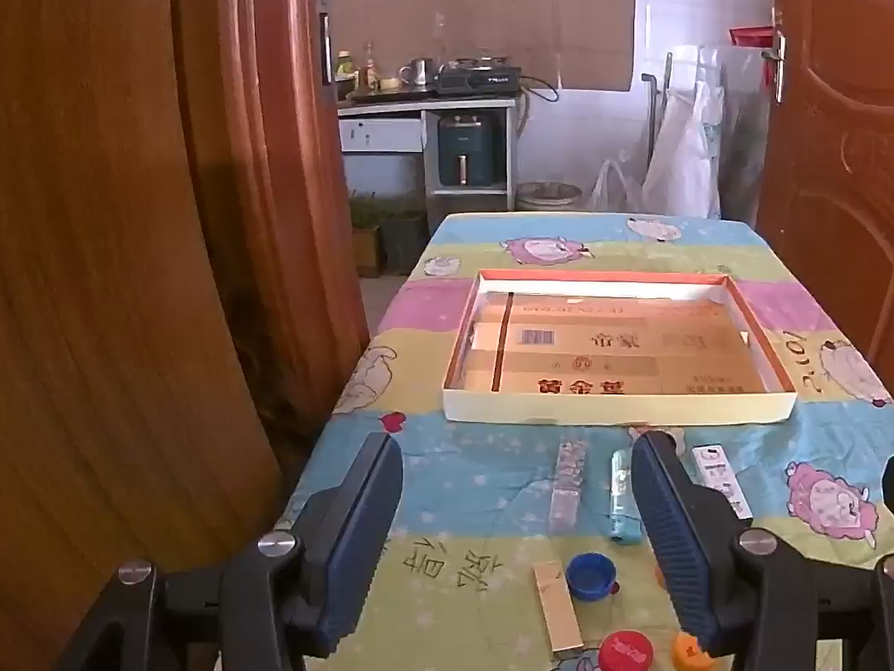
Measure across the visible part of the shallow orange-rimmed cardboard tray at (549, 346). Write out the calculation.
Physical size ~ 31.3 cm
Edges: (455, 344), (776, 353)
Apparent size = sqrt((776 - 455)**2 + (353 - 344)**2) = 321 px
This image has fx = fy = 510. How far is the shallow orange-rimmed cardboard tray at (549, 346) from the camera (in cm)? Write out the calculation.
Distance = focal length * physical size / apparent size = 510 * 31.3 / 321 = 49.7 cm
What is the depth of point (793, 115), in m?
1.03
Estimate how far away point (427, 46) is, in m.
2.10
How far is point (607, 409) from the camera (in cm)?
39.6
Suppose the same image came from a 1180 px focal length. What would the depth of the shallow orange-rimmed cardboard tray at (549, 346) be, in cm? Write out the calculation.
Distance = focal length * physical size / apparent size = 1180 * 31.3 / 321 = 115.1 cm
